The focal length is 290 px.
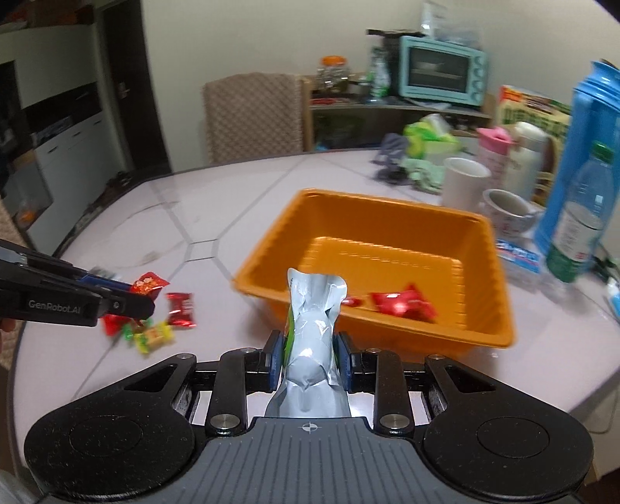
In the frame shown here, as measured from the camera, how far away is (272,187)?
0.578 m

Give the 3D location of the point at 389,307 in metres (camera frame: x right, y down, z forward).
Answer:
(0.082, 0.041, 0.291)

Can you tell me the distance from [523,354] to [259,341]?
1.011ft

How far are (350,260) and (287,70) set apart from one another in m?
1.246

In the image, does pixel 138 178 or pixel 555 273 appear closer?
pixel 555 273

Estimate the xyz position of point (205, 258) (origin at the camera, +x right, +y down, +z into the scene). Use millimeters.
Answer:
(-158, -14, 417)

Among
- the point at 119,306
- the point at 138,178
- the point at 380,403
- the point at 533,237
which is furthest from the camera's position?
the point at 138,178

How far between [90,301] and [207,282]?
250 mm

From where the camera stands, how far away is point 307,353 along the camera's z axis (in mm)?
116

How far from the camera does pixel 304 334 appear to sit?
0.417 ft

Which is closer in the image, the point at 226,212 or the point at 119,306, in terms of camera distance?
the point at 119,306

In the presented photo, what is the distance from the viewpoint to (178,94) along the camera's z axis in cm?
118.9

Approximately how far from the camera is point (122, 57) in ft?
6.358

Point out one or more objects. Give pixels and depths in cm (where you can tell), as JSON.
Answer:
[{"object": "red sweets", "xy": [403, 302], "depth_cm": 29.1}, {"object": "blue flask", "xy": [589, 166]}, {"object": "orange tray", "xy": [271, 248], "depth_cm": 32.6}, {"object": "silver pouch", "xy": [312, 341], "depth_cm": 12.3}]

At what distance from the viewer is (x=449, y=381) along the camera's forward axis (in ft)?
0.231

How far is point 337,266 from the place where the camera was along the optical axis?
385mm

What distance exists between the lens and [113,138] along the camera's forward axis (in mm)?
2401

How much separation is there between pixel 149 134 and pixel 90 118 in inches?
28.57
